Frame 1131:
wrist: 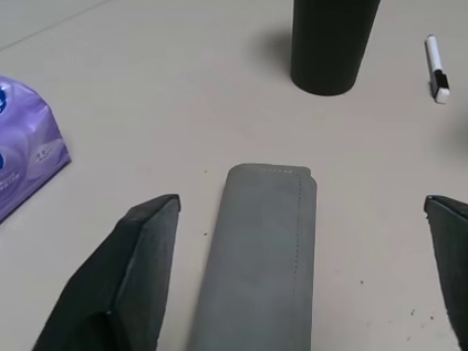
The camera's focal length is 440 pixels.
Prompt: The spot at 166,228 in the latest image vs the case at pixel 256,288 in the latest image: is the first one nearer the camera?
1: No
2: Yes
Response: 2

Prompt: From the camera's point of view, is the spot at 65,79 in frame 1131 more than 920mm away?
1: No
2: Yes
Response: 1

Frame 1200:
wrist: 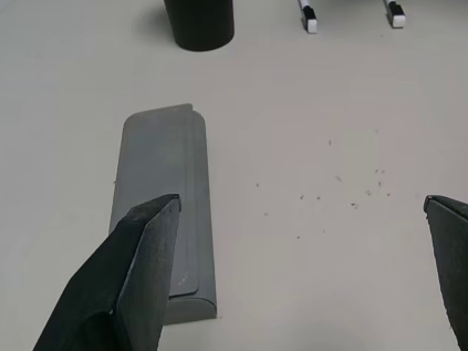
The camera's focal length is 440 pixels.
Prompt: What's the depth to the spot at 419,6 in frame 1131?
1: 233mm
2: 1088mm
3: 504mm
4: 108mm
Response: 3

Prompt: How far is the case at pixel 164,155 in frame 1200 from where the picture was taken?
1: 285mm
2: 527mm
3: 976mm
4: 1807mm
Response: 1

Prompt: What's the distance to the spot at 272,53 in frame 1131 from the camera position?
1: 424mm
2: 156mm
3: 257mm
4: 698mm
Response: 1

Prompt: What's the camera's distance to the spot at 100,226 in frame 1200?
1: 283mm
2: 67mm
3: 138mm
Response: 1

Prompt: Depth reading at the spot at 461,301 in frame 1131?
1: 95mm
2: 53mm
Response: 1

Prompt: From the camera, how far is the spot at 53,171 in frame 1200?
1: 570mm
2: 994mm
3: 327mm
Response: 3

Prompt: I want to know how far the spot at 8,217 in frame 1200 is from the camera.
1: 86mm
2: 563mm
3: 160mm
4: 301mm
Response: 4

